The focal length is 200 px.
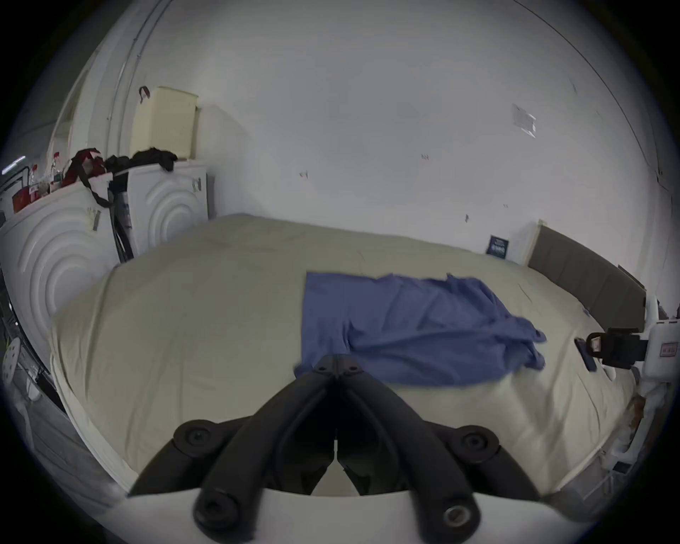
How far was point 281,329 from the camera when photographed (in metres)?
0.346

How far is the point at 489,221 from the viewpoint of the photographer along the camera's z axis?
1.006m

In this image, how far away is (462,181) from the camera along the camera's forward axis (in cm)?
93.3

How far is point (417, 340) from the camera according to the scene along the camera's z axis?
13.62 inches

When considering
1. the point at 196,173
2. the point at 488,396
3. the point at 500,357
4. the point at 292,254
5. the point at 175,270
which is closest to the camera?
the point at 488,396

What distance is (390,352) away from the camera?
0.315 m

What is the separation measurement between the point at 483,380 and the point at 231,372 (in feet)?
1.394

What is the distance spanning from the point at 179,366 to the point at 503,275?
1.138 m

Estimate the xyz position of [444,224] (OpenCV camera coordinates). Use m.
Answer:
(0.607, -0.282, 1.058)

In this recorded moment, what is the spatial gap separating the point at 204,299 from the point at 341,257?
435mm

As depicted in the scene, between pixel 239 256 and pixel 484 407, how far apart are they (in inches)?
28.08

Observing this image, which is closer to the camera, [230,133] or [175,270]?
[175,270]

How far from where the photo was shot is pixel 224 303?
0.381m

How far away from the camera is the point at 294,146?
3.122ft

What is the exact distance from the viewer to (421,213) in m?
1.046

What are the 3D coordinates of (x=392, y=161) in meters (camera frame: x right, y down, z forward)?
(0.274, -0.593, 0.942)

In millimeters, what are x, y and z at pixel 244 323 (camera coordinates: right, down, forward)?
(-182, 95, 344)

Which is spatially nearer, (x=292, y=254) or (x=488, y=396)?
(x=488, y=396)

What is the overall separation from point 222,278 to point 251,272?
3.10 inches

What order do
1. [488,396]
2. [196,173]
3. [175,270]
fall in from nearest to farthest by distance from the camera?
[488,396], [175,270], [196,173]

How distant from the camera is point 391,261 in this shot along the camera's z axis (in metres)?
0.694

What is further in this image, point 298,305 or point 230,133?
point 230,133

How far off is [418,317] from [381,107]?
1.056 m
